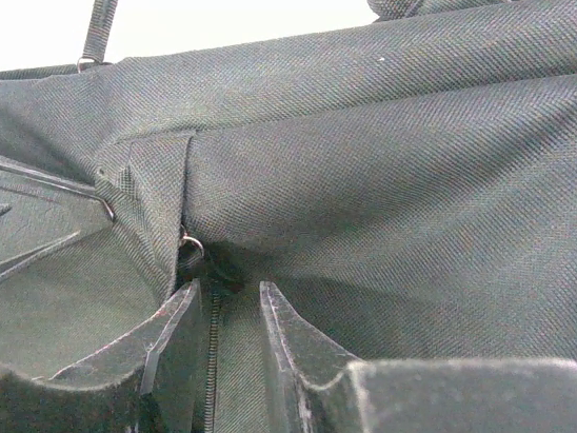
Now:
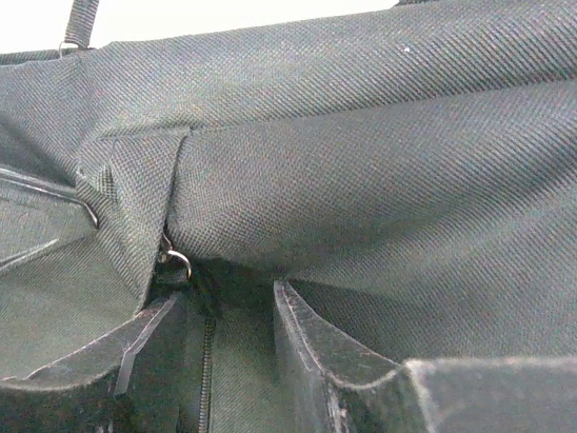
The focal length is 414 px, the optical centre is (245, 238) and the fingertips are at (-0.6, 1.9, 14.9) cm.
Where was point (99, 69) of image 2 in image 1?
[115, 81]
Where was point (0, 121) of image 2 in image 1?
[26, 128]
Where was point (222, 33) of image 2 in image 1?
[223, 48]
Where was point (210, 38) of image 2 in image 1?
[212, 53]
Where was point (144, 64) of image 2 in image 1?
[155, 76]
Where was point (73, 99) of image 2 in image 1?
[91, 108]
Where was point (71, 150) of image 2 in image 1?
[89, 152]
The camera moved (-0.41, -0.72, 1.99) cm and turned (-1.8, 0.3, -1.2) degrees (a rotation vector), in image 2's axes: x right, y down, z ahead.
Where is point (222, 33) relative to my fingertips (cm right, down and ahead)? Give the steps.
Match in image 1: (223, 48)
Lens distortion: small
Corrected for the turn = (223, 48) rotated by (1.8, -0.3, 1.2) degrees = (225, 32)
Parallax in x = 225 - 222 = 3 px, too small to triangulate
Depth ≈ 13.0 cm
Right of the camera = (x - centre x) · depth / focal length = (222 - 245) · 13.0 / 414 = -0.7 cm
Down from the camera = (y - centre y) · depth / focal length = (33 - 238) · 13.0 / 414 = -6.4 cm
From the fingertips = (right, down, depth) - fingertips = (-0.7, -6.4, 13.0) - (-0.6, 1.9, 14.9) = (-0.1, -8.3, -1.9) cm
Between the fingers? no
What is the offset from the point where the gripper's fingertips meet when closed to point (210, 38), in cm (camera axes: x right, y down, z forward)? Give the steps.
Match in image 1: (212, 53)
Lens distortion: small
Corrected for the turn = (212, 53) rotated by (1.8, -0.3, 1.2) degrees = (213, 36)
Parallax in x = 213 - 210 = 3 px, too small to triangulate
Depth ≈ 13.1 cm
Right of the camera = (x - centre x) · depth / focal length = (210 - 245) · 13.1 / 414 = -1.1 cm
Down from the camera = (y - centre y) · depth / focal length = (38 - 238) · 13.1 / 414 = -6.3 cm
From the fingertips = (right, down, depth) - fingertips = (-1.1, -6.3, 13.1) - (-0.6, 1.9, 14.9) = (-0.5, -8.2, -1.8) cm
Between the fingers? no
